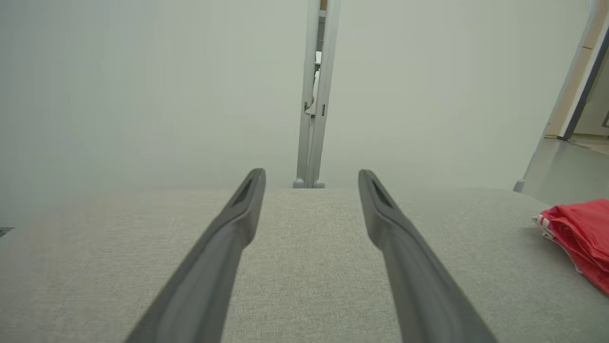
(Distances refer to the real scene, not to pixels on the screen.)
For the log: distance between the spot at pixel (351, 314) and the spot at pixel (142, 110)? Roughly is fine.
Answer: 0.73 m
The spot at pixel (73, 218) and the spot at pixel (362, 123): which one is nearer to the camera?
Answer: The spot at pixel (73, 218)
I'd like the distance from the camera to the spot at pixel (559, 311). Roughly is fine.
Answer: 0.26 m
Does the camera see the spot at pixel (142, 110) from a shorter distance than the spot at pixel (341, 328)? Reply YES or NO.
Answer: NO
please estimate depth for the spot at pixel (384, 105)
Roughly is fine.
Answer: 0.76 m
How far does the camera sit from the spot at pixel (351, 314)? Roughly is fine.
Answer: 0.24 m
